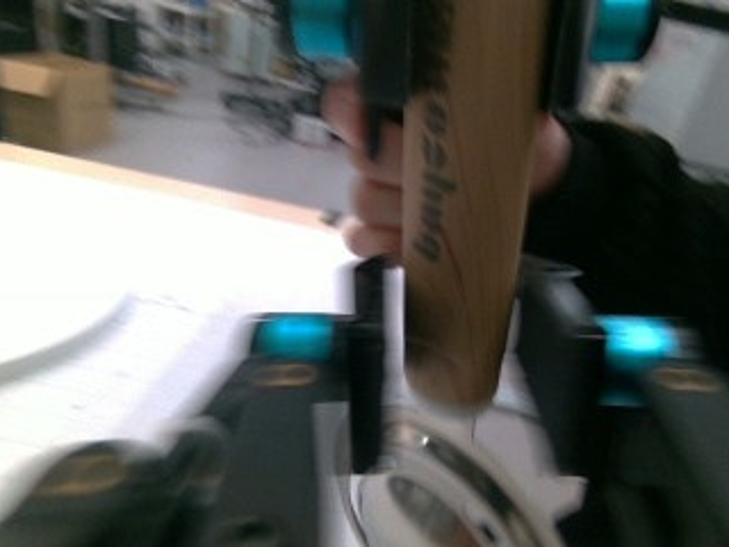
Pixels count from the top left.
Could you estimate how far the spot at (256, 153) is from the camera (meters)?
It's 3.048 m away.

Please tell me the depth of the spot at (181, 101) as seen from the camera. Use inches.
Roughly 147.1 in from the viewpoint.

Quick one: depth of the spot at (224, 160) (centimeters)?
The spot at (224, 160) sits about 282.3 cm away.

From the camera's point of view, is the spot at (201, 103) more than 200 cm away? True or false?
true

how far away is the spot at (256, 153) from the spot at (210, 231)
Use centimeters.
Estimated: 267.7 cm.

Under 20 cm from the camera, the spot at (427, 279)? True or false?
true

